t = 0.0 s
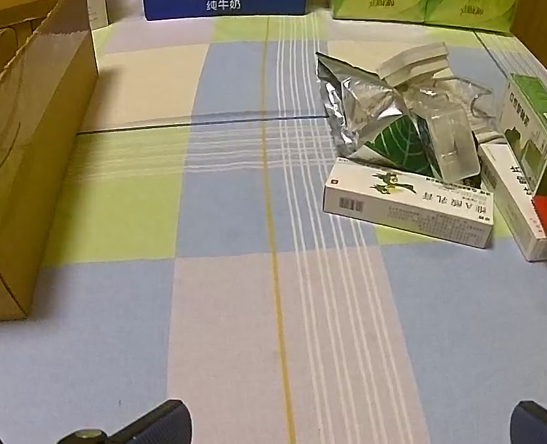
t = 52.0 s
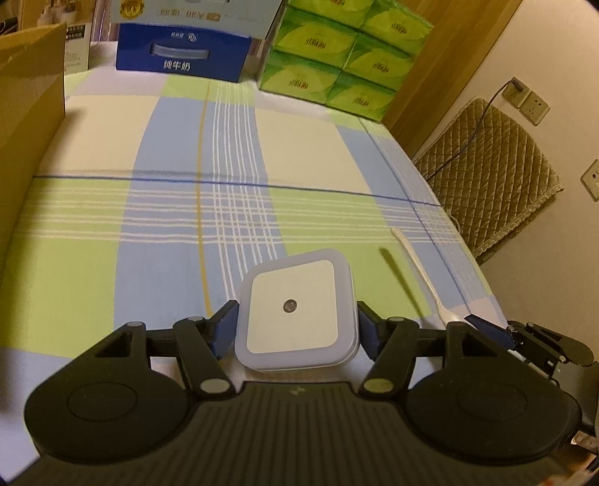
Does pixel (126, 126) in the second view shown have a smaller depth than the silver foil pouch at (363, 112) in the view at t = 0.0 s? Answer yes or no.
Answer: Yes
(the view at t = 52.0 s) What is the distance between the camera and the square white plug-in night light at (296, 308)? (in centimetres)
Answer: 13.4
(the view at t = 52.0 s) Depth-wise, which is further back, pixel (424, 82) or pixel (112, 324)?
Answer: pixel (424, 82)
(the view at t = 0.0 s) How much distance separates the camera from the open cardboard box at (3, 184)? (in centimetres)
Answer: 27.7
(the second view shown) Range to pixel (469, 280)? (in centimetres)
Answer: 33.7
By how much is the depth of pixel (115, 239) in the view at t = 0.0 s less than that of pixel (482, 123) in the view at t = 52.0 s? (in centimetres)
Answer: 33.2
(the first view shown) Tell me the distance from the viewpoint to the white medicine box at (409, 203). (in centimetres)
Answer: 33.8
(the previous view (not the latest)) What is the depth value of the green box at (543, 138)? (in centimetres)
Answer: 32.4
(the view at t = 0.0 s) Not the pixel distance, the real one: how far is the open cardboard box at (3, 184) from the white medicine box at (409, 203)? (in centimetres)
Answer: 27.5
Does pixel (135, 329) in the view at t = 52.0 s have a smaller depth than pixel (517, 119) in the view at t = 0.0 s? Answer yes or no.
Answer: Yes
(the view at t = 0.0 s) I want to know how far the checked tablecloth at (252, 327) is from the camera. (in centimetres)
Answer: 29.6
